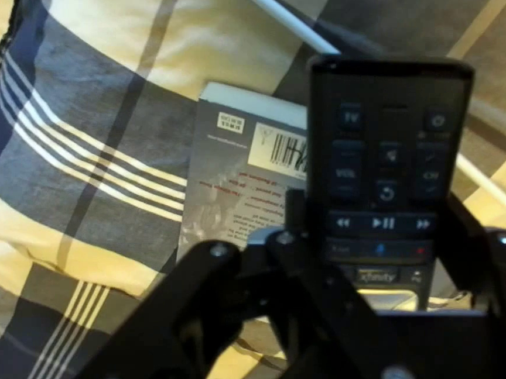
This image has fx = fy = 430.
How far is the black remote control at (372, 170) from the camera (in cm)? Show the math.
True size ≈ 4.8 cm
Edge pixels: (308, 157), (449, 186)
Apparent size = √((449 − 308)² + (186 − 157)²) = 144 px
Depth = focal length × true size / apparent size = 430 × 4.8 / 144 = 14.3 cm
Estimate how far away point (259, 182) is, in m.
0.271
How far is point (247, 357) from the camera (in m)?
0.592
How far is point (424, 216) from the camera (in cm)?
14.7
